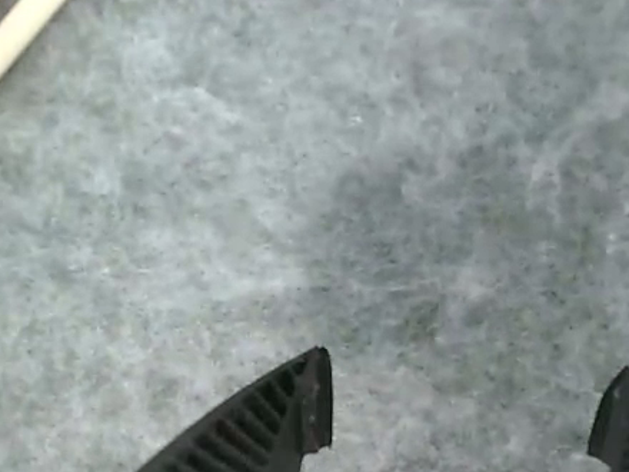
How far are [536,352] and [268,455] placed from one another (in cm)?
6.3

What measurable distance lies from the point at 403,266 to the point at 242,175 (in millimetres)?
38

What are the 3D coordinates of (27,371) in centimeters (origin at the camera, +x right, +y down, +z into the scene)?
(-6.1, 2.9, 14.4)

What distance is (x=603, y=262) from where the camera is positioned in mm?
126

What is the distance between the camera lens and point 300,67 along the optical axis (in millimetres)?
133

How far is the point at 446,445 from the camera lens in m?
0.13

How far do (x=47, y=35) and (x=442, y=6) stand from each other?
0.08 m

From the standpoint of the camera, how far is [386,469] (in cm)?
13.5

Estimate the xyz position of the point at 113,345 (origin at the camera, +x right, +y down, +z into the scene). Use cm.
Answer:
(-4.2, 2.3, 14.1)

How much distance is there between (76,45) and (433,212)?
8.0cm

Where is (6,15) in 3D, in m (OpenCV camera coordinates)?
(-0.062, -0.044, 0.140)

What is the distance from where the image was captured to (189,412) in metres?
0.14

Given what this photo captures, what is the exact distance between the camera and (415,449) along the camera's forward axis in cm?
13.3

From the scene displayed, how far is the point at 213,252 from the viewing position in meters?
0.14

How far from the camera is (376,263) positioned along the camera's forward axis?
0.434ft

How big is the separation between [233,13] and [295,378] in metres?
0.07

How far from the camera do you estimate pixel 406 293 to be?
0.13 meters
